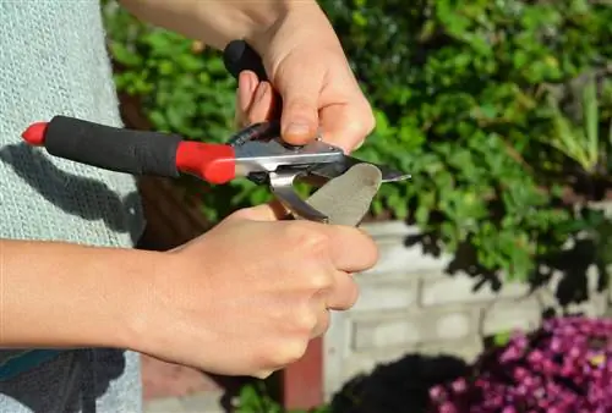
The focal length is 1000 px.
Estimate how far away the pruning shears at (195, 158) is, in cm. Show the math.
Edges: (31, 124), (368, 209)
Physical span across the view ≈ 34.2 cm
Span in the image = √((368 - 31)² + (209 - 124)²) = 348 px
Distance from the camera = focal length × physical span / span in the image = 1000 × 34.2 / 348 = 98.3 cm
